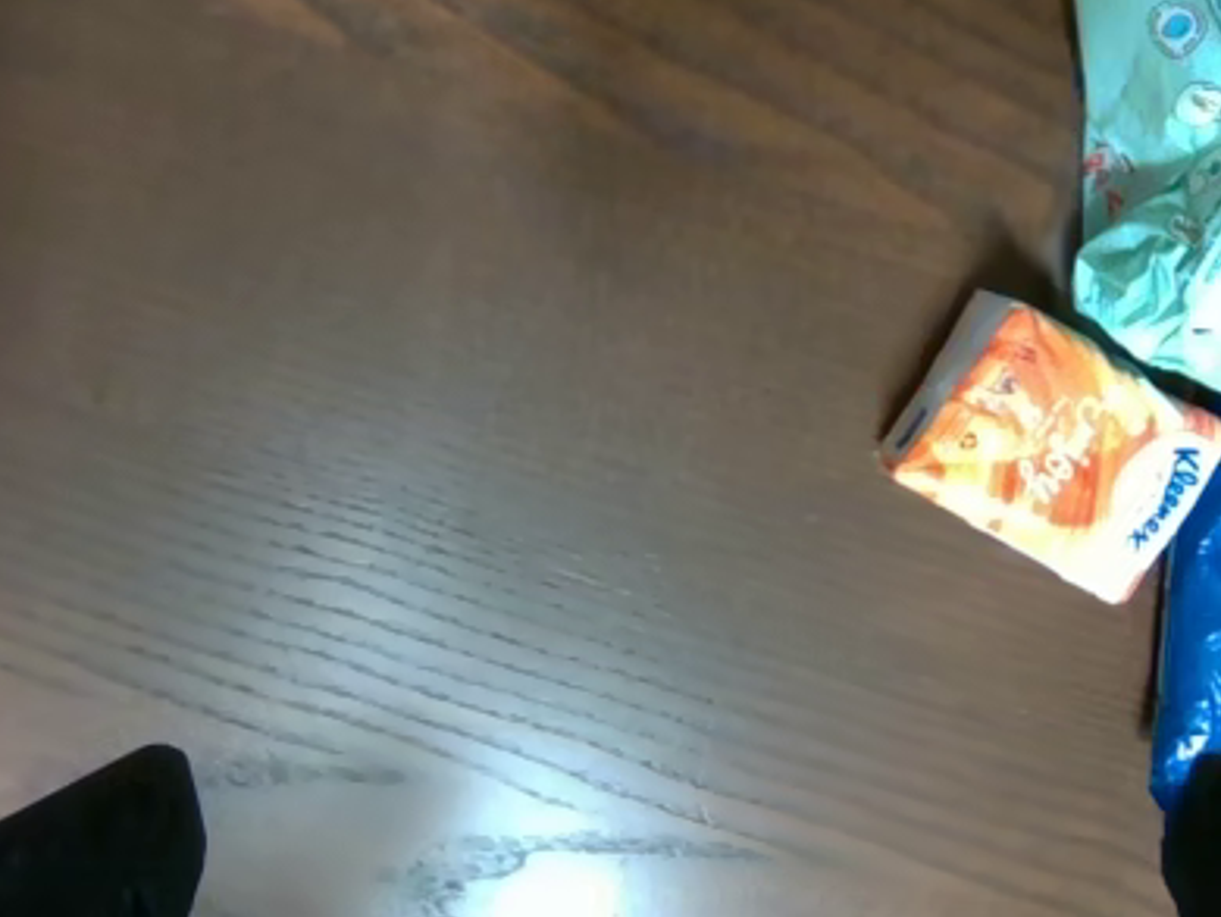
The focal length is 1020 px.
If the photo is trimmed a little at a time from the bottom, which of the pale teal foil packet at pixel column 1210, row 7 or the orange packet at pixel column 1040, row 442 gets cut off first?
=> the orange packet
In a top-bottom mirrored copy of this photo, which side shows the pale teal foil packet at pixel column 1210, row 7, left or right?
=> right
